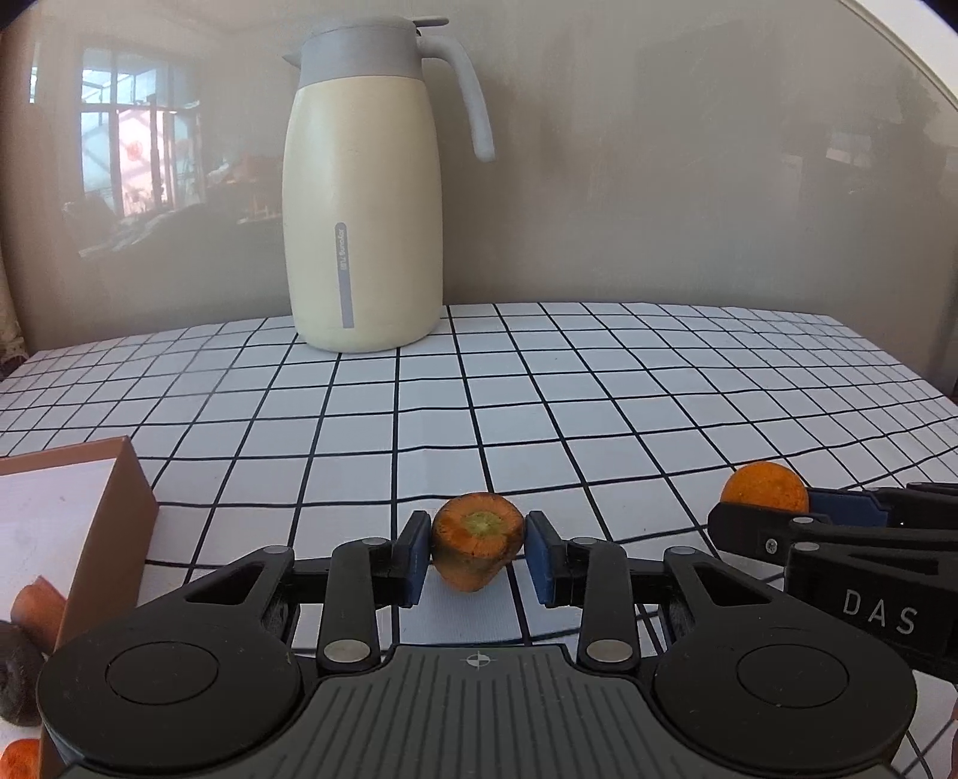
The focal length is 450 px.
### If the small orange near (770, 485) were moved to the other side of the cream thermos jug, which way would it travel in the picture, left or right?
Left.

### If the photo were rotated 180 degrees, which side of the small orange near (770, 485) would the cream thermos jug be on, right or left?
Right.

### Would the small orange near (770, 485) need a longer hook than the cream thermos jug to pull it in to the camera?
No.

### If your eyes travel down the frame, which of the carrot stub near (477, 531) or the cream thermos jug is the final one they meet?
The carrot stub.

